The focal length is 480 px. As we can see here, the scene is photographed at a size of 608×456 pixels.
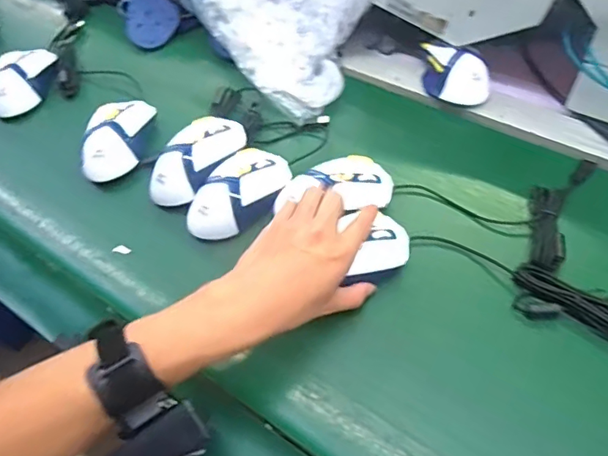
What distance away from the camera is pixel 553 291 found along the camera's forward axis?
423 mm

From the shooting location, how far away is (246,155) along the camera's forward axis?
0.528 m

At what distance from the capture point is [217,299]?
1.170 ft

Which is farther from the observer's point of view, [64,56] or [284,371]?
[64,56]

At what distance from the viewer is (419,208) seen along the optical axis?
48.8cm

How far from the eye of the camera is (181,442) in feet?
1.084

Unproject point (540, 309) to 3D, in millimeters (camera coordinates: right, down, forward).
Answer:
(207, 71, 413)

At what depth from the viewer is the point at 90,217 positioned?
0.548 meters

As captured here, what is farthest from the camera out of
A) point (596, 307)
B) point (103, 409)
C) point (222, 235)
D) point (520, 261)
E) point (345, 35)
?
point (345, 35)

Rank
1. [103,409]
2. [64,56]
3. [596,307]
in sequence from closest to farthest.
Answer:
[103,409], [596,307], [64,56]

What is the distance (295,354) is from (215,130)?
266 millimetres

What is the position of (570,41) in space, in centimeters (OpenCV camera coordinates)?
(28.9, -20.2, 50.2)

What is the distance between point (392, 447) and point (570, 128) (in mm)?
409

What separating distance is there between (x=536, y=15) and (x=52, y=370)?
551 mm

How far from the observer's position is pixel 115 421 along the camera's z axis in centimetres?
33.1

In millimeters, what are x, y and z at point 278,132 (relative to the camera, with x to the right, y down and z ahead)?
(-31, -118, 589)

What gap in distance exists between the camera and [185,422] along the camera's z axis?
12.91 inches

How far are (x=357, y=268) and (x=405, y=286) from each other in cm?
5.4

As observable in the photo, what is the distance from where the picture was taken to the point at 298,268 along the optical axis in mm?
372

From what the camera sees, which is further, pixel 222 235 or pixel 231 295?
pixel 222 235

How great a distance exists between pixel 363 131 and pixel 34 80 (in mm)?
460

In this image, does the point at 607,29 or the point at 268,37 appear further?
the point at 268,37

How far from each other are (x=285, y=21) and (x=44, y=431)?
21.42 inches
